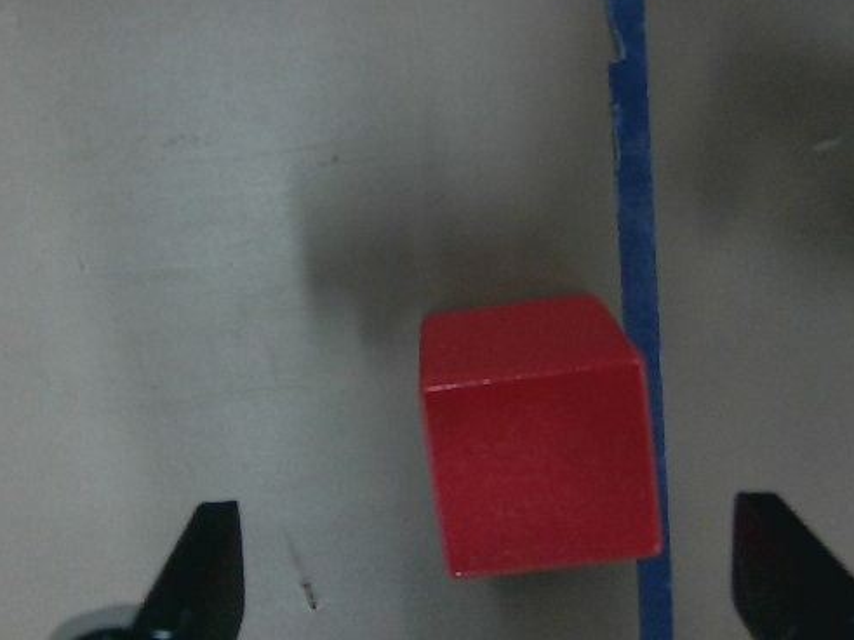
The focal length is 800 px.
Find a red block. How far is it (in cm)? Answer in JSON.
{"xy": [536, 406], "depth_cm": 16.0}
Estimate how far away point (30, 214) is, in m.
0.20
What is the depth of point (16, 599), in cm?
22.7
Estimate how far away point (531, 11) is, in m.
0.19
